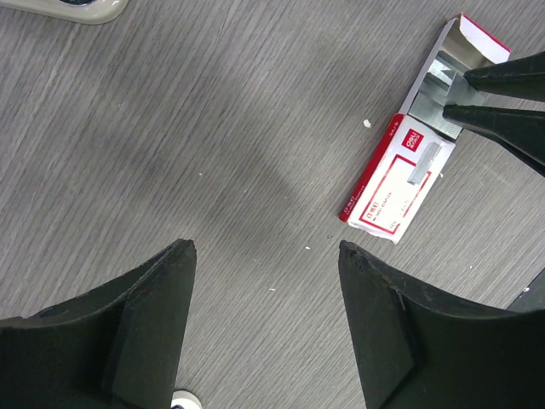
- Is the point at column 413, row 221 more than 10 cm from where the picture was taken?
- yes
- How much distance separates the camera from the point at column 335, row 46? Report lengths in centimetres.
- 17.0 cm
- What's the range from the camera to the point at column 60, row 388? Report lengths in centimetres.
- 5.9 cm
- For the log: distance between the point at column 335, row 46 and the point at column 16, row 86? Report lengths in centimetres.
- 15.2 cm
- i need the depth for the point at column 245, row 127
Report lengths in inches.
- 6.9 in
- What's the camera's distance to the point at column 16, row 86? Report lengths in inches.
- 5.9 in
